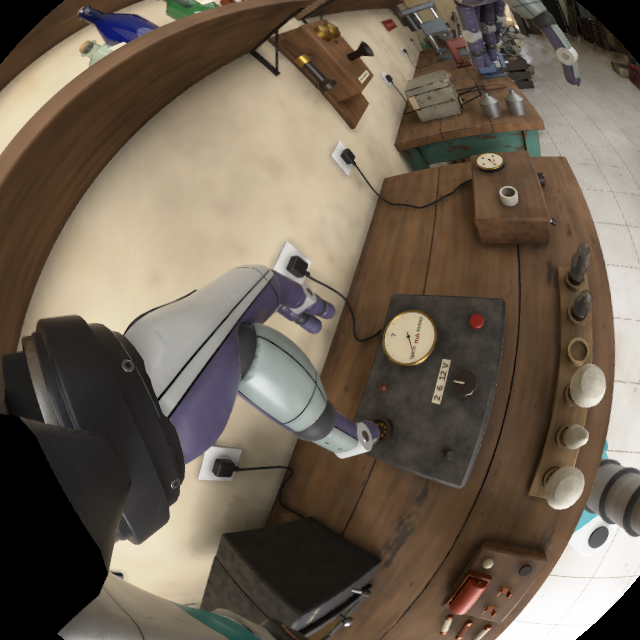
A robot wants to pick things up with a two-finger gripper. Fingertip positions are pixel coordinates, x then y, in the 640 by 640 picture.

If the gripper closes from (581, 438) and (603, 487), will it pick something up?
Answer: No

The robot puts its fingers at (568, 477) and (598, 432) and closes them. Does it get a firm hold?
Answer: No

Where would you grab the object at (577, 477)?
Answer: [[543, 509], [580, 460]]

